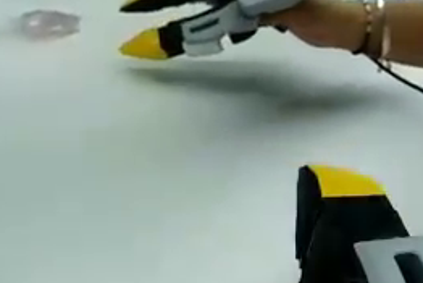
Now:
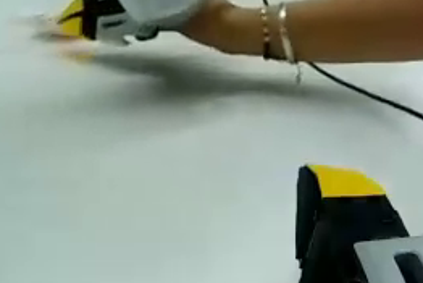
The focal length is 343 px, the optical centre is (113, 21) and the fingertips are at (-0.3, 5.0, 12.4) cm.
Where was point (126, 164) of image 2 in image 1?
[123, 168]
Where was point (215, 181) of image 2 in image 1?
[215, 187]
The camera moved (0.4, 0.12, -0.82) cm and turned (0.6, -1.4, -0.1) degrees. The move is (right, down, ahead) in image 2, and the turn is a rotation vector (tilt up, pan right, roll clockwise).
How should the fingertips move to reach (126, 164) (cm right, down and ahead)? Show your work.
Match in image 1: (123, 168)
Lens distortion: too large to triangulate
Estimated depth ≈ 20.3 cm
Right of the camera ≈ 0.8 cm
Down from the camera ≈ 9.0 cm
Offset = (right, down, depth) - fingertips = (0.8, 9.0, 20.3) - (-0.3, 5.0, 12.4) = (1.1, 4.0, 7.9) cm
Between the fingers? no
